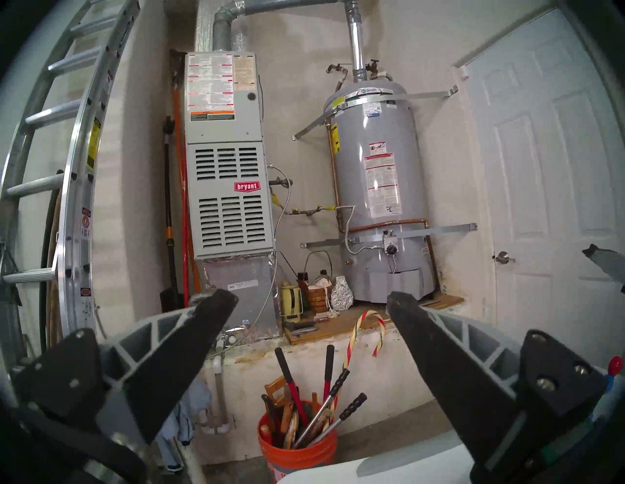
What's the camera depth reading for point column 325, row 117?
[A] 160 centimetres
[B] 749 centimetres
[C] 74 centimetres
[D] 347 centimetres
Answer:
[A]
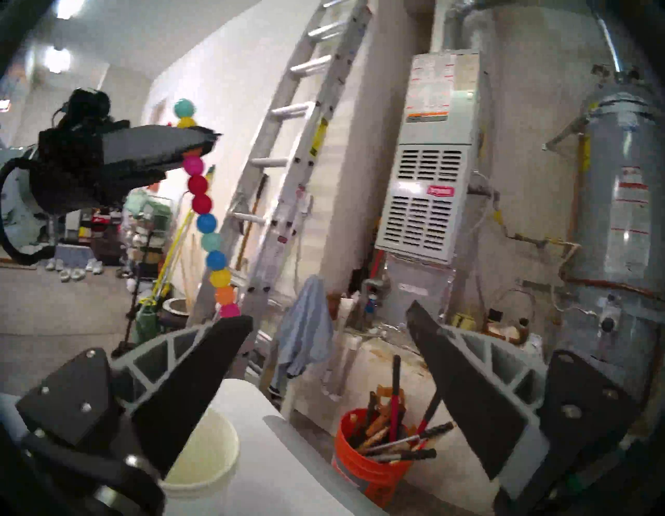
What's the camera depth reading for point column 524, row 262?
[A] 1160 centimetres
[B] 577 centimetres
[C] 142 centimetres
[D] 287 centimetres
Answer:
[C]
